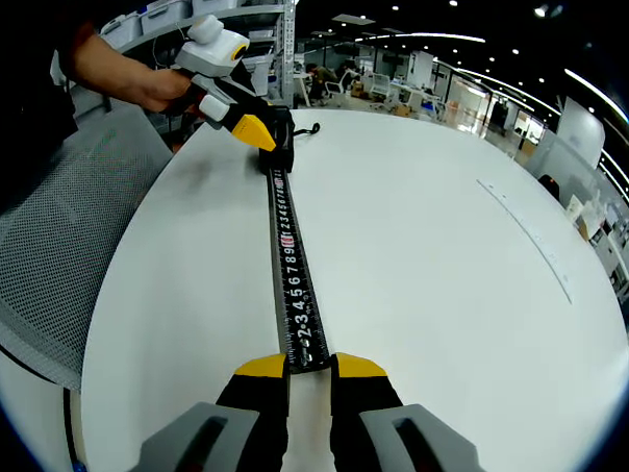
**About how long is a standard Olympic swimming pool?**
A standard Olympic swimming pool is 50 metres long.

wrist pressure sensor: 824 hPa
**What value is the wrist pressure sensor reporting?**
824 hPa

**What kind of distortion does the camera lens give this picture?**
wide-angle fisheye distortion

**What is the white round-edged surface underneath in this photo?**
a white table

**camera to the point at (x=480, y=125) distance pls
Measure in millimeters. No need to be exact. Write numbers in words.**
Three thousand four hundred seventy-two millimetres.

**In this photo, does the spot near (x=292, y=277) lie less than 300 millimetres from the point the shot was taken from?**
Yes.

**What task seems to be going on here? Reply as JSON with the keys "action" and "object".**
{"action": "pulling out and extending", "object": "tape measure"}

